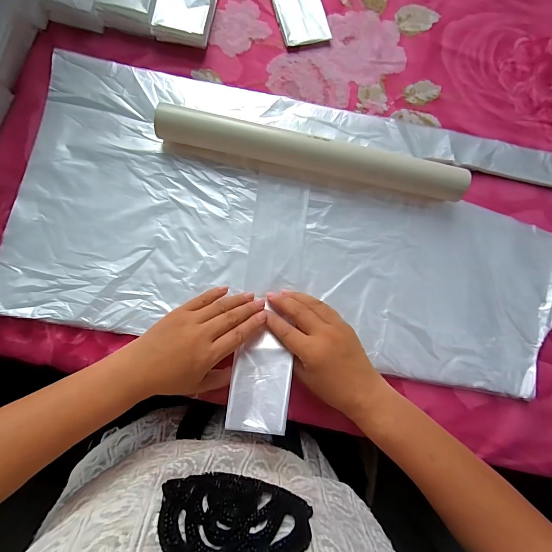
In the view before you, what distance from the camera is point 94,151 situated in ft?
1.138

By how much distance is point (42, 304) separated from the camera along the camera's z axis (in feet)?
1.085

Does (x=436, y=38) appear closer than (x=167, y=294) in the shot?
No

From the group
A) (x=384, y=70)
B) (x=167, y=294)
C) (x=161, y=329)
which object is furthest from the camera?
(x=384, y=70)

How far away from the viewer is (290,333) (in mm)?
318

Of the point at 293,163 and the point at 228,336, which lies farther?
the point at 293,163

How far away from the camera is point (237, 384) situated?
322mm

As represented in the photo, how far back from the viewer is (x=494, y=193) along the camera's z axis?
1.308 feet

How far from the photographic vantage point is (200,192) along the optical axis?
35.9 centimetres

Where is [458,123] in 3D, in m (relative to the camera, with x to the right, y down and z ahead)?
(0.238, -0.200, 0.402)

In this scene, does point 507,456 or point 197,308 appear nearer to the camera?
point 197,308

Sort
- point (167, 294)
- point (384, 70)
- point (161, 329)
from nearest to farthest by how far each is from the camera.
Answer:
point (161, 329), point (167, 294), point (384, 70)

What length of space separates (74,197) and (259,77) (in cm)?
26.9

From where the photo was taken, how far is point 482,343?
373mm

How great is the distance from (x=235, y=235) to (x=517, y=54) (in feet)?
1.523

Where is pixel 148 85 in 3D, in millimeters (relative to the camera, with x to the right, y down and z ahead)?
(-154, -231, 360)

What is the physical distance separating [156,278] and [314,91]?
306mm

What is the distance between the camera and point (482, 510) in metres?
0.273

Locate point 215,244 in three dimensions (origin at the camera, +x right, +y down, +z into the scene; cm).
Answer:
(-7.0, -3.7, 35.7)

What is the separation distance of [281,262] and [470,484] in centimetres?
25.9

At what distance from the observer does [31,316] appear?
327 mm

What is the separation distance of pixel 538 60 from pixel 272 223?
1.429 feet

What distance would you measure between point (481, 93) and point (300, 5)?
267 millimetres
